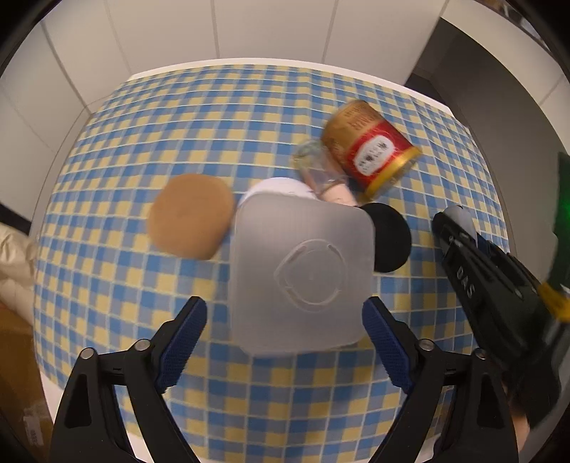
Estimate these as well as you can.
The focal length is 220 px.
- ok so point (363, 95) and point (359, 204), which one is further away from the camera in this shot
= point (363, 95)
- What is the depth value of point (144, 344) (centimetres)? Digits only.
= 7
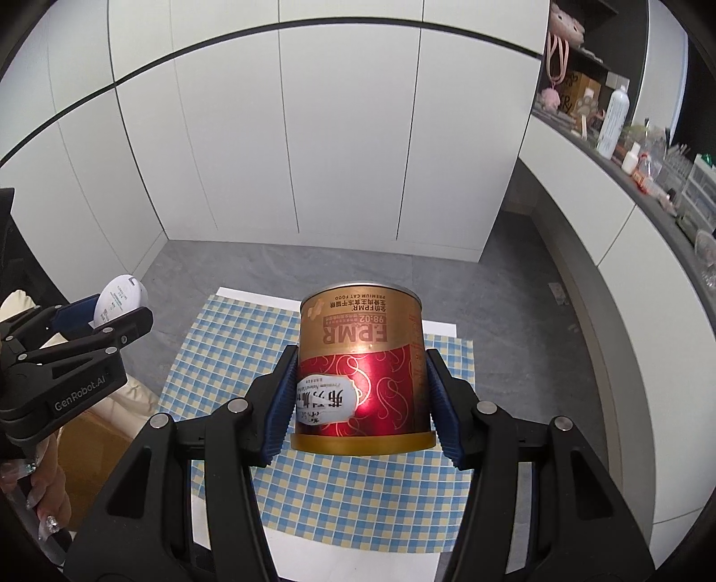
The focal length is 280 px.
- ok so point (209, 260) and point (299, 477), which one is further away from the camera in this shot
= point (209, 260)
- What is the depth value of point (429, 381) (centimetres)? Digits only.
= 10
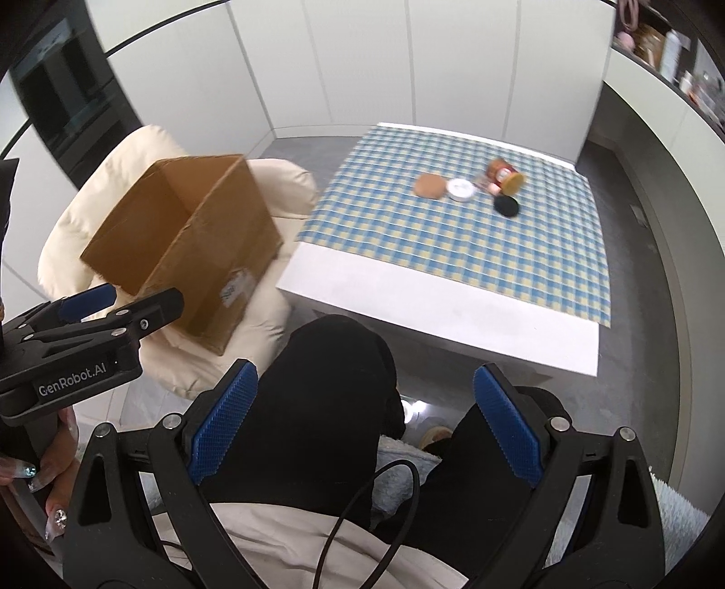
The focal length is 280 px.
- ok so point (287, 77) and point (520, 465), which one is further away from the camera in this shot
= point (287, 77)
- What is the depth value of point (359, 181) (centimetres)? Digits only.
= 56
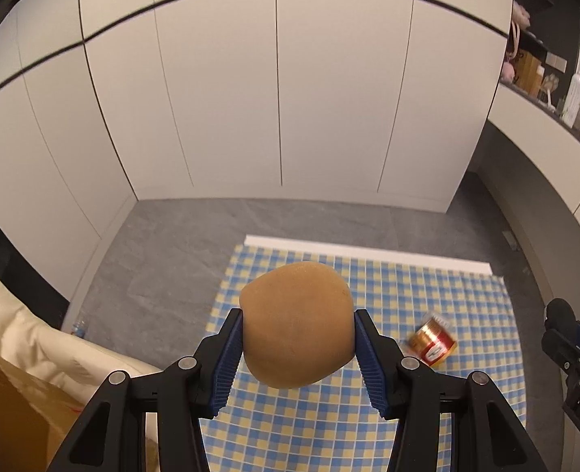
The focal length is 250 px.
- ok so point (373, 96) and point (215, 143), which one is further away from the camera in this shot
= point (215, 143)
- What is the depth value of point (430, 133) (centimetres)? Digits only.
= 89
